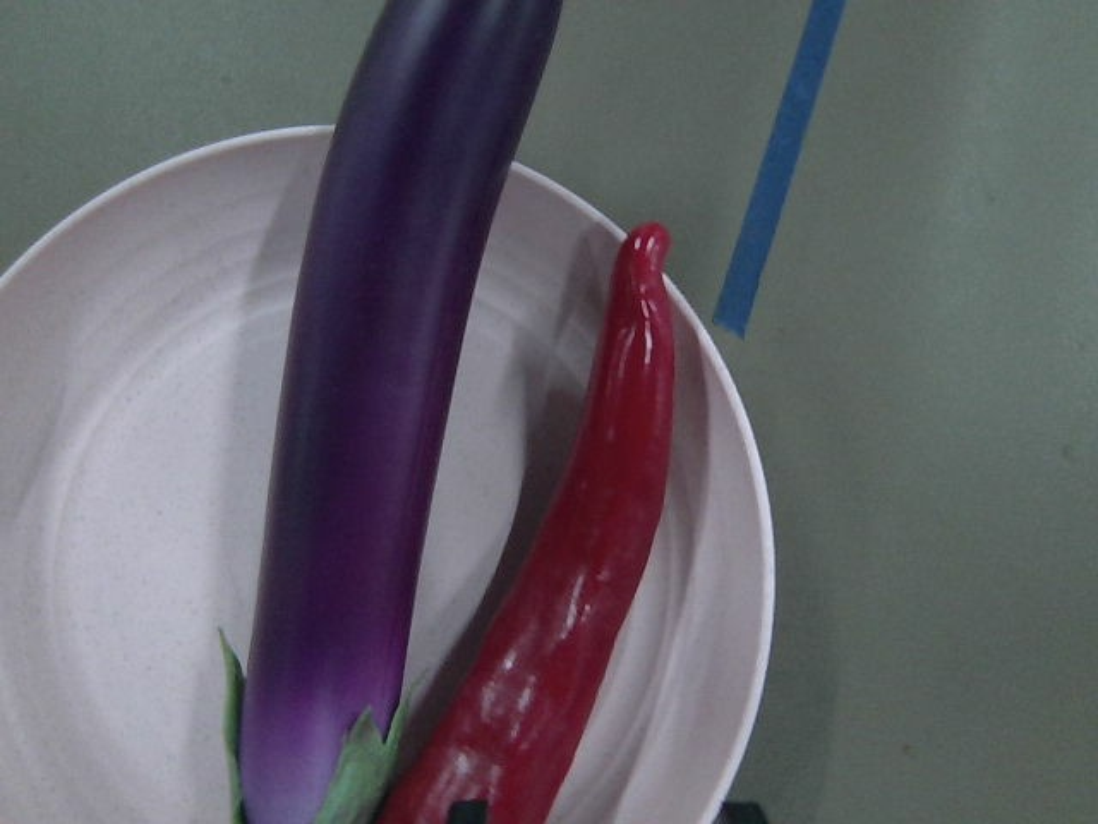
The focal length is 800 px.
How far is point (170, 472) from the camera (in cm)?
22.4
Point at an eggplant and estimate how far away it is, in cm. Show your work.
Pixel: (448, 76)
Edge pixels: (283, 383), (445, 421)
Span in the image = √((445 - 283)² + (421 - 383)²) = 166 px
True span ≈ 3.9 cm
Depth = focal length × true span / span in the image = 800 × 3.9 / 166 = 18.8 cm
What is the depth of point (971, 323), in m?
0.229
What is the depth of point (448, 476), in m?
0.221
